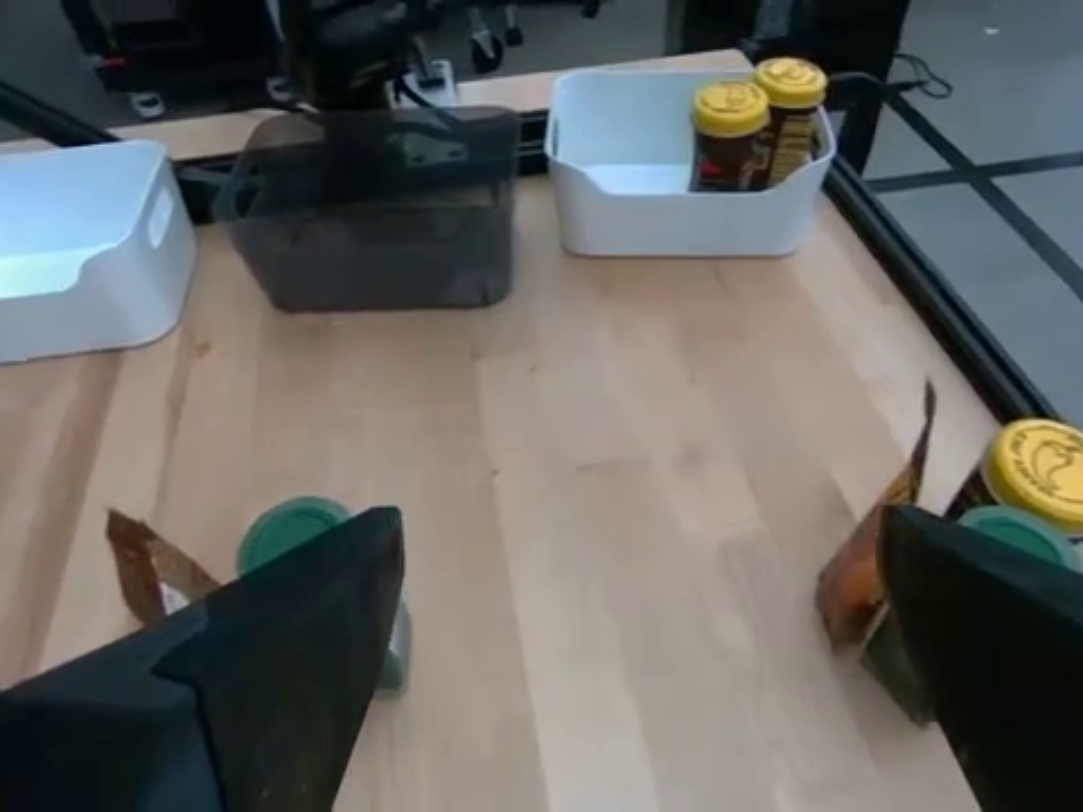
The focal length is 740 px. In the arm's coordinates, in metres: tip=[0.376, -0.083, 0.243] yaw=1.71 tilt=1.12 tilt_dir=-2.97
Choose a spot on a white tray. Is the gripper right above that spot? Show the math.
White tray: pixel (603, 201)
Where the gripper would land: below the image
Error right in the image ≈ -0.003 m
Error up in the image ≈ 0.395 m
Image right, in the arm's axes = (cos(yaw), sin(yaw)) = (cos(1.71), sin(1.71)) = (-0.139, 0.990)
Image up, in the arm's axes = (-sin(yaw), cos(yaw)) = (-0.990, -0.139)
Move = error right × image right + error up × image up = -0.003 × (-0.139, 0.990) + 0.395 × (-0.990, -0.139) = (-0.391, -0.058) m
New position = tip + move = (0.376, -0.083) + (-0.391, -0.058) = (-0.015, -0.141) m
Distance to move = √((-0.391)² + (-0.058)²) = 0.395 m
Lined up (within 0.02 m)? 0.395 ≥ 0.02, so no
